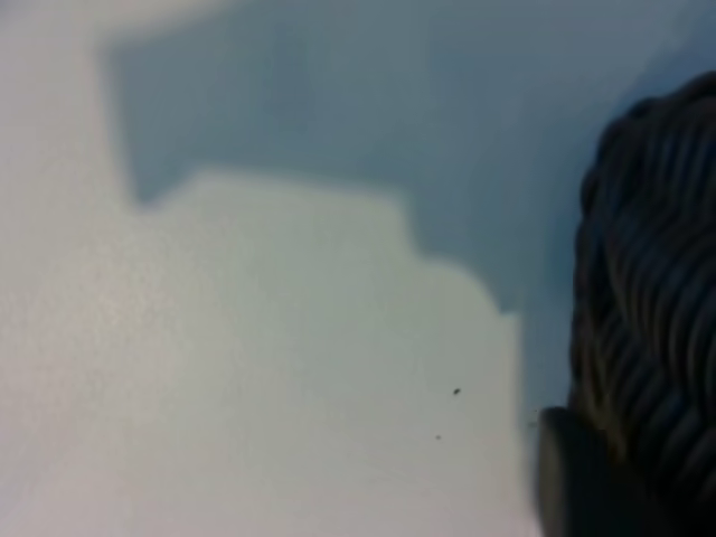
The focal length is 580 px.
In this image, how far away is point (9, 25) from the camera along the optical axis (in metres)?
0.107
